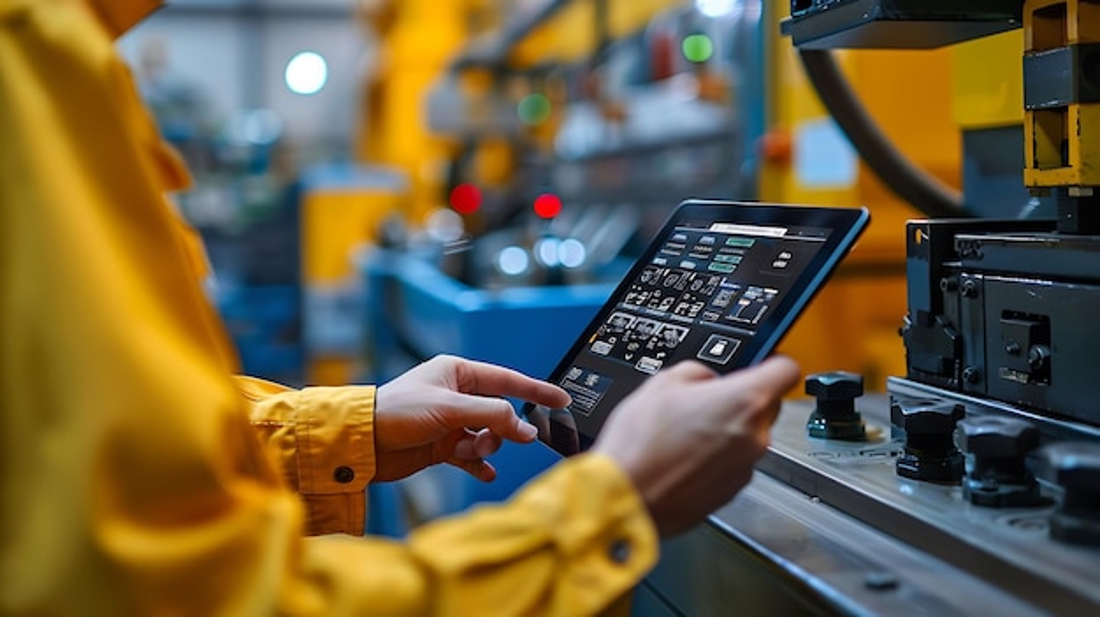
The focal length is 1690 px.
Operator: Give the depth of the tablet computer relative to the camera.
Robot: Measured from the camera, the tablet computer is 998 mm away.
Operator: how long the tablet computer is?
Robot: The real-world length of the tablet computer comes to approximately 235 mm.
